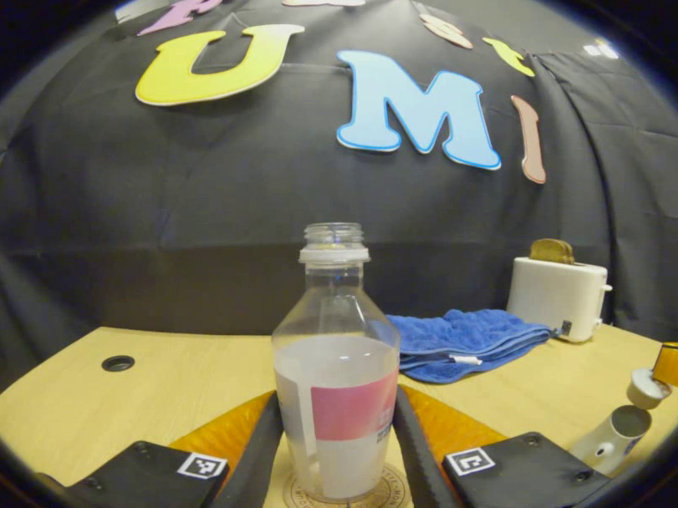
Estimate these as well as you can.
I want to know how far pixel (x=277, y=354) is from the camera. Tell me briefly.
Somewhere near 4.1 inches.
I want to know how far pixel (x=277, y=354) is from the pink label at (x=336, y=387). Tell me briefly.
Best guess: 1.2 inches.
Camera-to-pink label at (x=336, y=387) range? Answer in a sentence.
That's 3.5 inches.
